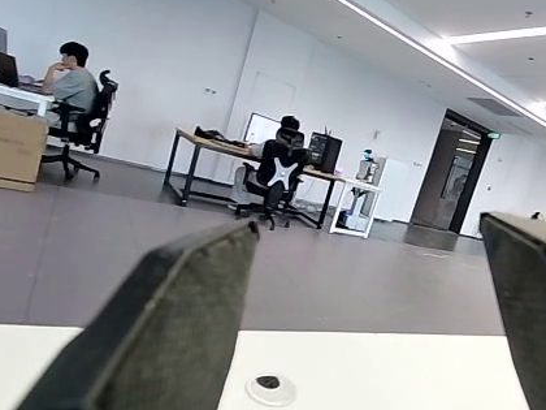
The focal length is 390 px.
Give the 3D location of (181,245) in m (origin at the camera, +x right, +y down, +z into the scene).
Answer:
(-0.016, 0.007, 0.076)

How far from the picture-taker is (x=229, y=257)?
8.6cm

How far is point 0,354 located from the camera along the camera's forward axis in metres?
0.456

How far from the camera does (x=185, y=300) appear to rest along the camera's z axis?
6.9 centimetres

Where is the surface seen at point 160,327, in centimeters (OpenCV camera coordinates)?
(-1.6, 1.8, 6.3)

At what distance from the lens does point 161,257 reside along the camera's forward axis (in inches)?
2.87

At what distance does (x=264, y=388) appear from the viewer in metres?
0.489

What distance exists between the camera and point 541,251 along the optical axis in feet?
0.202

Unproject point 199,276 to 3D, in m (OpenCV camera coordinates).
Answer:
(-0.013, 0.013, 0.074)

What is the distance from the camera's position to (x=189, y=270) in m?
0.071

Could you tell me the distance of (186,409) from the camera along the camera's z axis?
2.74 inches

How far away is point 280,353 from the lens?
575 mm
